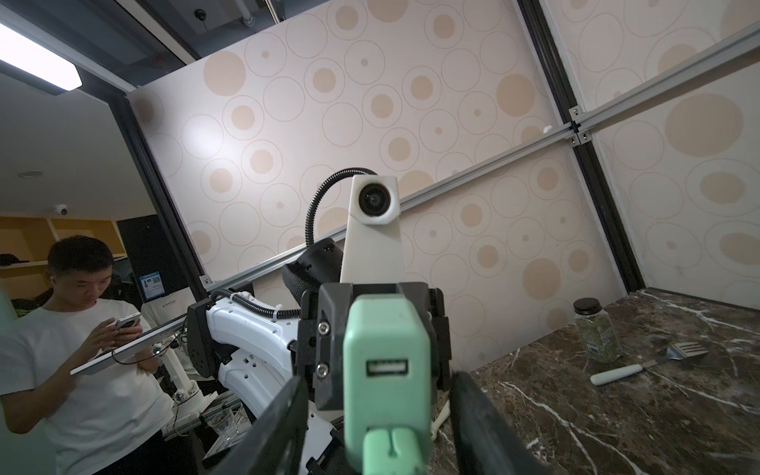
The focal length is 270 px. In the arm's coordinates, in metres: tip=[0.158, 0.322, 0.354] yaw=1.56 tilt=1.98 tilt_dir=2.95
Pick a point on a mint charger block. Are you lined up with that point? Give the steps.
Mint charger block: pixel (386, 329)
Going straight down, the gripper lands at: (376, 386)
Error right in the image: about 0.011 m
Error up in the image: about -0.015 m, ignoring height (the point only appears above the landing spot because of the viewpoint)
Image right, in the arm's axes = (cos(yaw), sin(yaw)) = (cos(1.56), sin(1.56)) = (0.011, 1.000)
Image up, in the arm's axes = (-sin(yaw), cos(yaw)) = (-1.000, 0.011)
Move = error right * image right + error up * image up = 0.011 * (0.011, 1.000) + (-0.015) * (-1.000, 0.011) = (0.015, 0.011) m
Target = tip + move = (0.158, 0.322) + (0.015, 0.011) = (0.173, 0.333) m
Length of the move = sqrt(0.015^2 + 0.011^2) = 0.019 m
Lined up (within 0.02 m)? 0.019 < 0.02, so yes
